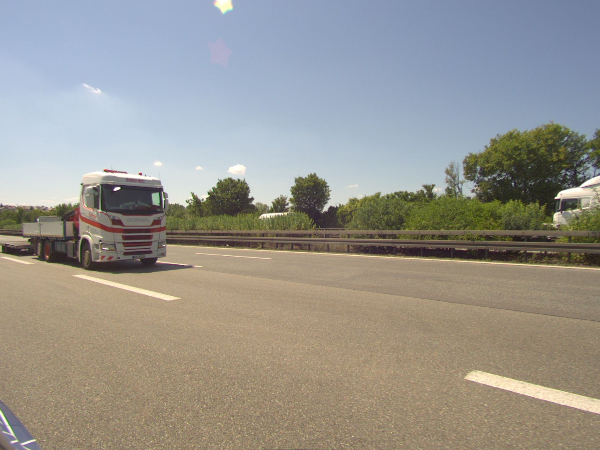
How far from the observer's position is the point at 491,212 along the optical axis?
15.8m

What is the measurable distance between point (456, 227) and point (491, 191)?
81.6 feet

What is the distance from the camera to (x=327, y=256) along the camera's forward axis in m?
18.0

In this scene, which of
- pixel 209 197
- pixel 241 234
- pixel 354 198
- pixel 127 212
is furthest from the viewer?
pixel 209 197

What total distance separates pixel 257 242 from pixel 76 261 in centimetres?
1083

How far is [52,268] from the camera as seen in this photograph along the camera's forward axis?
1467cm

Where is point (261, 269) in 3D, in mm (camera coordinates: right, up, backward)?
(-1358, -1523, -13228)

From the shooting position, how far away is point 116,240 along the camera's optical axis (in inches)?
585

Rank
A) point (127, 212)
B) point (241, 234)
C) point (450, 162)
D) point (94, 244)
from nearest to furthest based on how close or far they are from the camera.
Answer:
1. point (94, 244)
2. point (127, 212)
3. point (241, 234)
4. point (450, 162)

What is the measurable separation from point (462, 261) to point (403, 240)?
11.3 ft

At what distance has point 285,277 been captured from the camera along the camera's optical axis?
36.2 feet

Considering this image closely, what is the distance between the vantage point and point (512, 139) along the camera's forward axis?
3556 centimetres

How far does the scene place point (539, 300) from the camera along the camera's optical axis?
7102mm

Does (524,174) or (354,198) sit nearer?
(524,174)

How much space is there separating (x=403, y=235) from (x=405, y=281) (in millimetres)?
8171

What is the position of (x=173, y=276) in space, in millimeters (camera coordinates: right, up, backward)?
(-3922, -1553, -11529)

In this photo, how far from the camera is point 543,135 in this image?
3361cm

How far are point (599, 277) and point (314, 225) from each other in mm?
15195

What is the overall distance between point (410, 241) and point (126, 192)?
12245 mm

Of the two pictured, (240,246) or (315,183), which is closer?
(240,246)

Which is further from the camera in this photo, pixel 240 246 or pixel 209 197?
pixel 209 197

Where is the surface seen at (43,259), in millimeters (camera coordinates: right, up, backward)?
(-12482, -1626, -18021)

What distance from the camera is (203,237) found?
29306 mm
